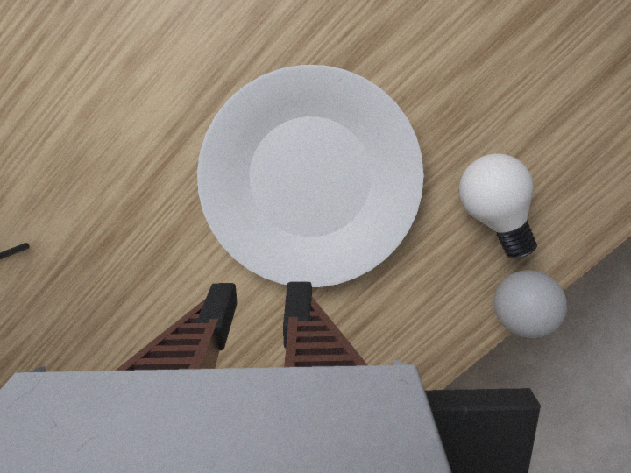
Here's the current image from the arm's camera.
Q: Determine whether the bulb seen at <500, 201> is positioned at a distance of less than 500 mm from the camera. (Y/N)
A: Y.
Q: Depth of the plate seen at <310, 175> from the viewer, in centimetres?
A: It's roughly 39.9 cm from the lens.
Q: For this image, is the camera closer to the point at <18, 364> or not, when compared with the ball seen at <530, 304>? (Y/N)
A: N.
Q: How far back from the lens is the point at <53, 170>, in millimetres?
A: It's 395 mm away.
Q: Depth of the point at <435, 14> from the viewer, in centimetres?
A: I'd estimate 36.7 cm.
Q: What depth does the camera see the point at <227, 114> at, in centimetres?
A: Close to 36.4 cm.
